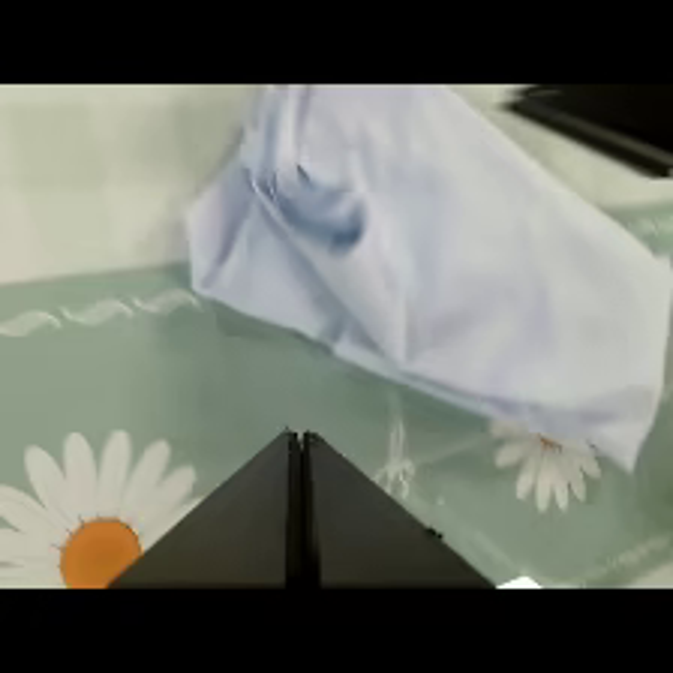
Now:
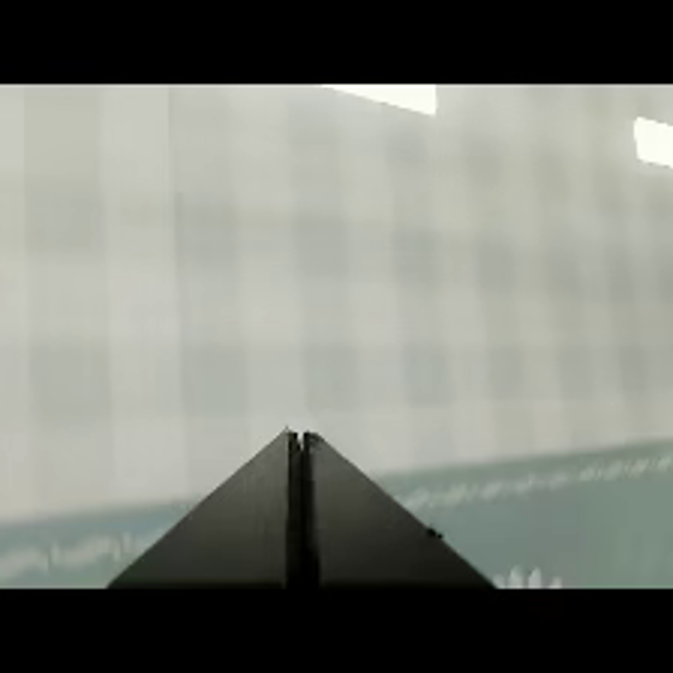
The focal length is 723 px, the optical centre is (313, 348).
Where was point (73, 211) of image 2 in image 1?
out of view
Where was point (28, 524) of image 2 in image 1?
[41, 302]
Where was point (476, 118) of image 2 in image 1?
out of view
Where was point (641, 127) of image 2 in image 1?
out of view
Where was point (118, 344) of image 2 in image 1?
[109, 117]
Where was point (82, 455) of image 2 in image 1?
[86, 233]
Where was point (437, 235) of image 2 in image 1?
out of view
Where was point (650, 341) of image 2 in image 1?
out of view
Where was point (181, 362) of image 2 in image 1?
[178, 135]
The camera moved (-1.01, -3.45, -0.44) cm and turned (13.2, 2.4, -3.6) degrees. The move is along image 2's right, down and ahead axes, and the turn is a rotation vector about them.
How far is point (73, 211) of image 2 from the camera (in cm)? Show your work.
Match in image 1: out of view, so can't triangulate
Estimated depth ≈ 36.9 cm
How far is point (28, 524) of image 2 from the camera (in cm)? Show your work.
Match in image 1: (41, 302)
Lens distortion: small
Corrected for the turn = (41, 302) rotated by (-13.2, -2.4, 3.6) degrees = (1, 452)
Parallax in y = 452 - 524 = -72 px
Pixels from centre = 452 - 348 = 104 px
Depth = (focal length · move down - pixels from centre · move ahead) / parallax = (723 · (-3.45) - 104 · (-0.44)) / (-72) = (-2494.35 - (-45.76)) / (-72) = -2448.59 / (-72) = 34.0 cm
